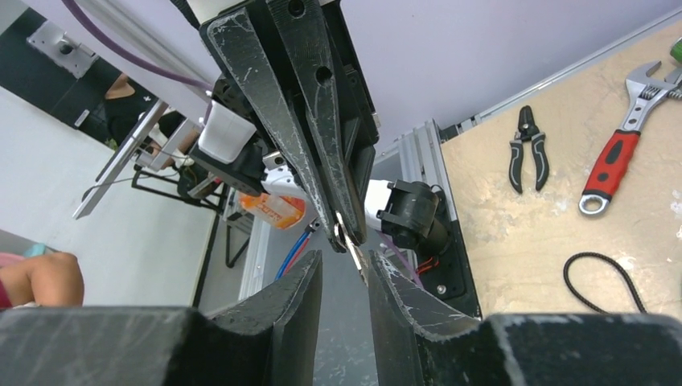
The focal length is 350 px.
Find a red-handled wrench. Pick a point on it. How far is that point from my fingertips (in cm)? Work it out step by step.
Where the fingertips would meet: pixel (342, 259), depth ≈ 14.8 cm
Red-handled wrench: pixel (650, 90), depth ≈ 48.0 cm
Ahead = object depth - fingertip depth = 48.0 - 14.8 = 33.2 cm
Right of the fingertips ≈ 42.3 cm
Down from the fingertips ≈ -17.5 cm
Total distance = sqrt(ahead^2 + right^2 + down^2) = sqrt(33.2^2 + 42.3^2 + (-17.5)^2) = 56.5 cm
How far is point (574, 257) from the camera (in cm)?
44.6
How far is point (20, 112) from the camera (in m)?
2.211
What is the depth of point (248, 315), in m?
0.074
